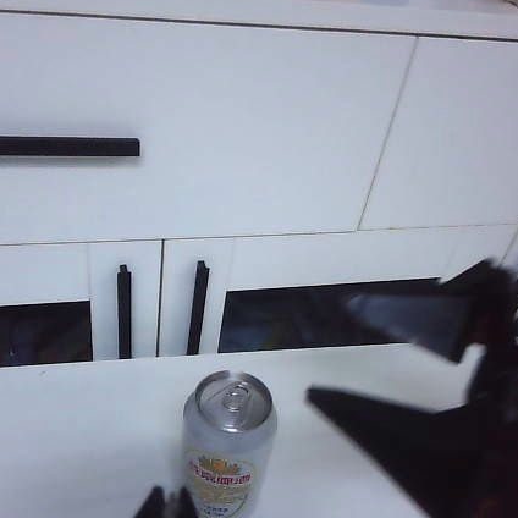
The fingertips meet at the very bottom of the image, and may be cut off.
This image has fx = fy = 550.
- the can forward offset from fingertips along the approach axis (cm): 20
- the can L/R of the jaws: right
